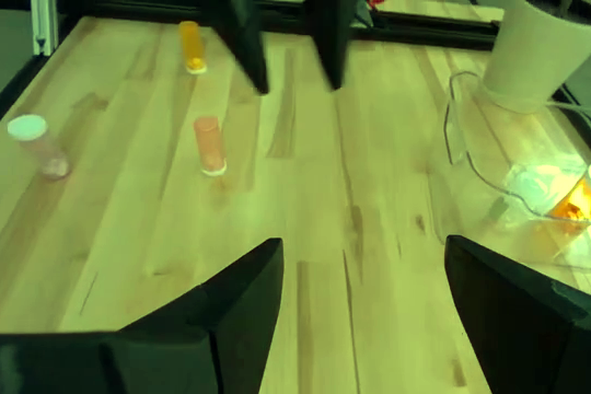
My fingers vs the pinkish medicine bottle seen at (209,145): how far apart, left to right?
Roughly 13.5 cm left for the pinkish medicine bottle seen at (209,145).
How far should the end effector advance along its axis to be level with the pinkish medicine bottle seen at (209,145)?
Close to 24.6 cm.
